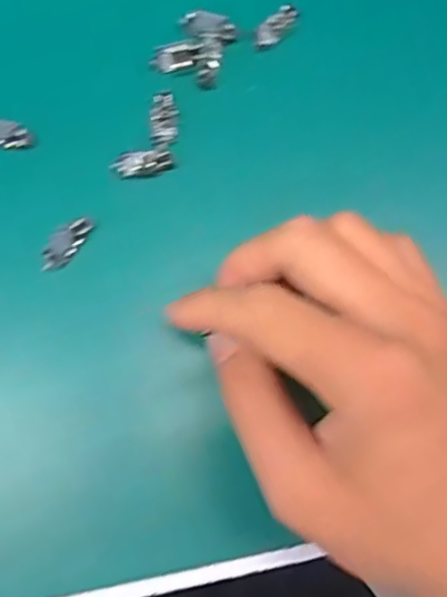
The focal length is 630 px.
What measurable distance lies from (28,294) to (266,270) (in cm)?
22.9

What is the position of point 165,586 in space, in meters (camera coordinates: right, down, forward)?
(-0.022, 0.106, 0.236)

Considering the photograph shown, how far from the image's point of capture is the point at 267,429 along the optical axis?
0.206 meters

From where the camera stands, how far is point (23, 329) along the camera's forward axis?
0.401 m

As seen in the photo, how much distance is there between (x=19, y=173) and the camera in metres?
0.381

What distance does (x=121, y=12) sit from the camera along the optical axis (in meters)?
0.364

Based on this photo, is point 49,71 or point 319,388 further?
point 49,71

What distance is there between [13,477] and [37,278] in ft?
0.421

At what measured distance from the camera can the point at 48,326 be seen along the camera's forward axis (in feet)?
1.338

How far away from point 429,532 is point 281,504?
0.144 ft

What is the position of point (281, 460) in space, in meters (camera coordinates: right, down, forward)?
(0.018, 0.051, 0.203)

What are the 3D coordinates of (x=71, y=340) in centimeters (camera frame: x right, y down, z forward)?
(-10.1, 2.8, 41.6)

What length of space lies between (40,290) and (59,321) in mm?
25

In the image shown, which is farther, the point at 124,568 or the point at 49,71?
the point at 124,568

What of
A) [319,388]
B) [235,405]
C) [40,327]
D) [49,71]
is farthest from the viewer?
[40,327]

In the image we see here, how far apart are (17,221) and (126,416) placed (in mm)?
151

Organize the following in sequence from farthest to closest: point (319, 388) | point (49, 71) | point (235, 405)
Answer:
point (49, 71) → point (235, 405) → point (319, 388)

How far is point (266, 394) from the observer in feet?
0.681

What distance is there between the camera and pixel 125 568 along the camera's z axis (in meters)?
0.429

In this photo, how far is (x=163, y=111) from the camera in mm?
270

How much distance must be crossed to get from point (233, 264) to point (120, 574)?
0.958ft

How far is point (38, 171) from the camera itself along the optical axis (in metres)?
0.386

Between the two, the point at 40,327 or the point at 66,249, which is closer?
the point at 66,249
